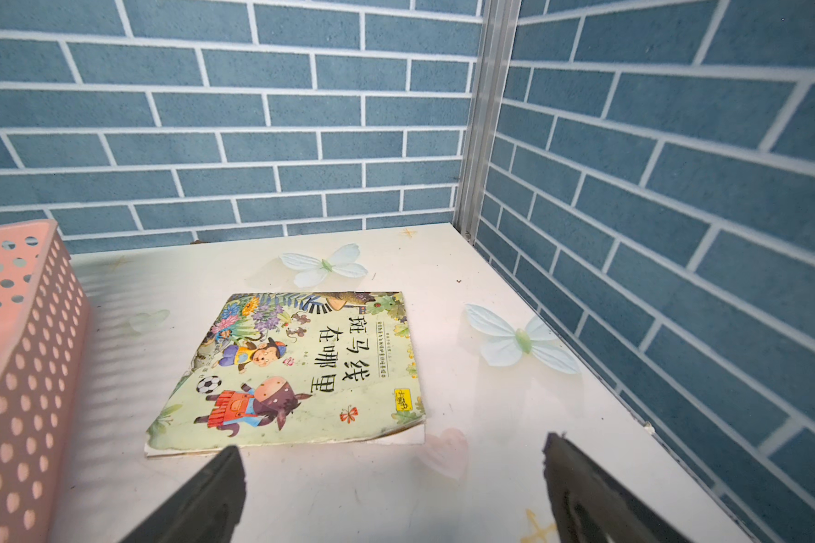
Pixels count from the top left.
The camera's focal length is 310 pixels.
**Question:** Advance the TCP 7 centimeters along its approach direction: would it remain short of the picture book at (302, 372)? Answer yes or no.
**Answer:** Yes.

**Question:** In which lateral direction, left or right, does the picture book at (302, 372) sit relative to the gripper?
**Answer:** Left.

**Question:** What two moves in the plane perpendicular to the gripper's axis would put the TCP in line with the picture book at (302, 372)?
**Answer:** Left by 7.2 centimeters; down by 9.1 centimeters.

